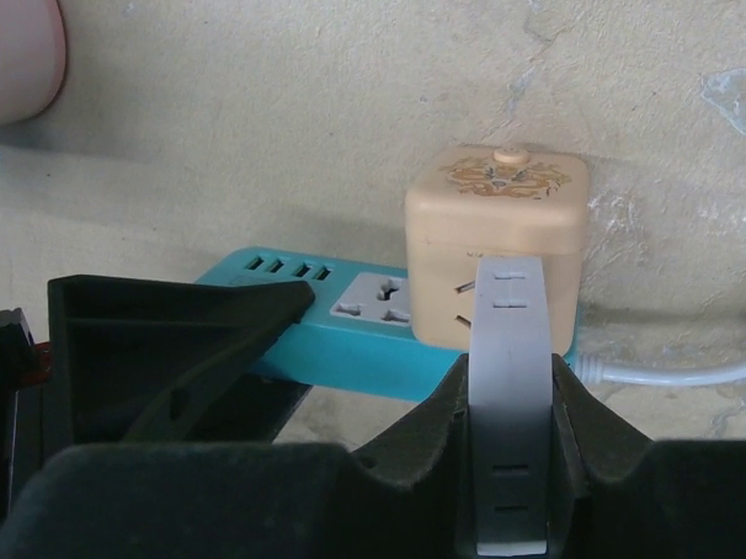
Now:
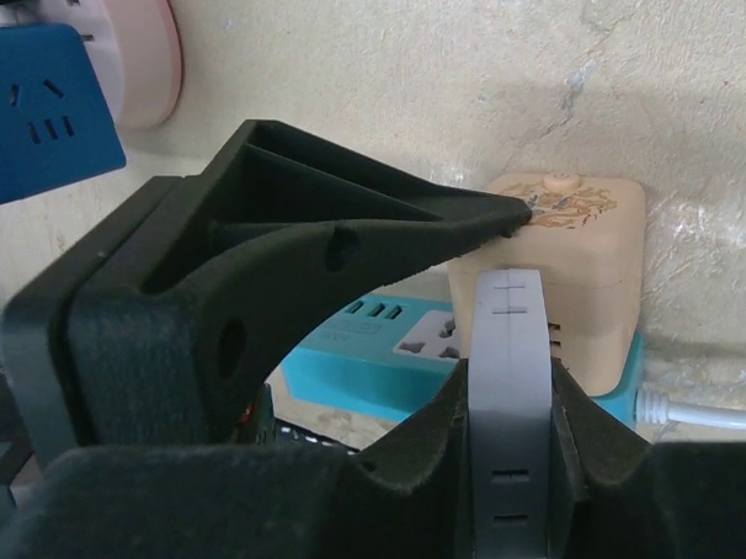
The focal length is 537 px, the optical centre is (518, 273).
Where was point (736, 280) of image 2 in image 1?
[660, 266]
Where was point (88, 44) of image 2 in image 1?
out of view
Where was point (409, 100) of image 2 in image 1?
[346, 99]
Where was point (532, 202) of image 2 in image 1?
moved
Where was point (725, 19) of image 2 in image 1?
[655, 37]
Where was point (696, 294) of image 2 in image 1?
[625, 281]
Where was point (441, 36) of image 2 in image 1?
[382, 36]
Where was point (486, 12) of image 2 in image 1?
[430, 16]
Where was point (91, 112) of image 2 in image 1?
out of view
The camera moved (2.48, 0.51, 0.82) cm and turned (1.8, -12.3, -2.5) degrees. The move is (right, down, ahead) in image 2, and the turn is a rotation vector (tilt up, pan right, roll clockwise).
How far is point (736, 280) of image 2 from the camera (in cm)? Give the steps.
Match in image 1: (660, 266)
Lens distortion: small
With the camera's turn undone = (660, 266) rotated by (-1.8, 12.3, 2.5) degrees = (793, 292)
Disparity in x = 793 - 736 = 57 px
Pixels from centre = 793 - 518 = 275 px
Depth = (focal length × move right - pixels from centre × move ahead) / disparity = (537 × 2.48 - 275 × 0.82) / 57 = (1331.76 - 225.5) / 57 = 1106.26 / 57 = 19.4 cm
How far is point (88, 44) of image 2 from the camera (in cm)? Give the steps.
Match in image 1: out of view, so can't triangulate
Estimated depth ≈ 21.4 cm
